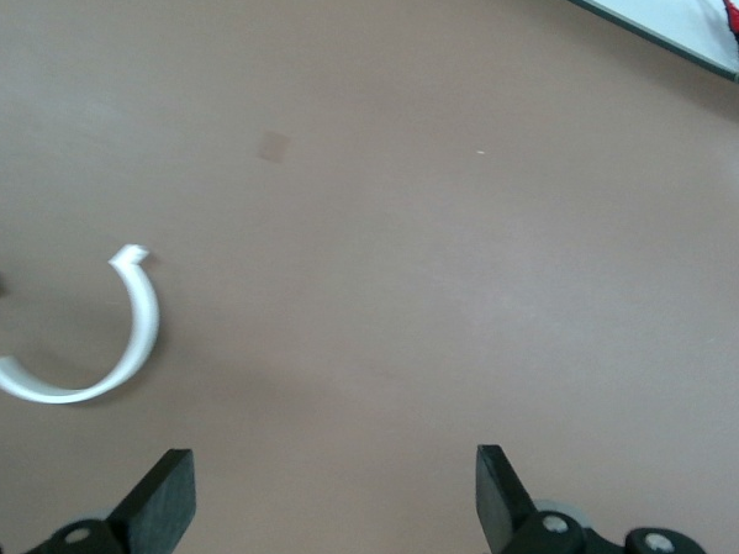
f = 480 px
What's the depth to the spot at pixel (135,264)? 47.2 centimeters
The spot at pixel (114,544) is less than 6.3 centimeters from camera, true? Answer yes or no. no
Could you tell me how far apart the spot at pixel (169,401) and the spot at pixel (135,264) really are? 14.1 centimeters
